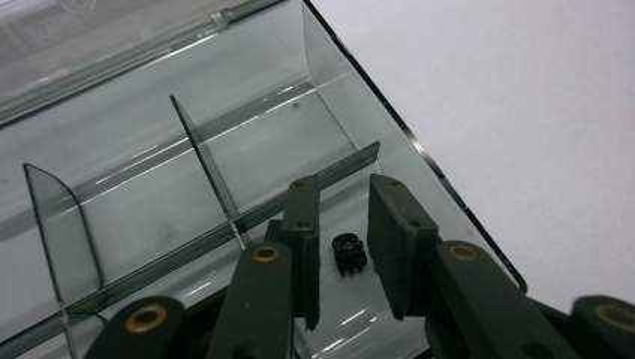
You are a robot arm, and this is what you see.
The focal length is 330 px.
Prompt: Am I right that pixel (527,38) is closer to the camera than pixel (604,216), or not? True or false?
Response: false

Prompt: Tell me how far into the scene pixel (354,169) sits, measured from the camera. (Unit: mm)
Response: 130 mm

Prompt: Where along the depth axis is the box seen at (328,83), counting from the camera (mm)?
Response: 137 mm

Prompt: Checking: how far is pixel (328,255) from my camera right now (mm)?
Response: 130 mm

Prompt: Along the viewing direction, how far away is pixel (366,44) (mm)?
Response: 168 mm

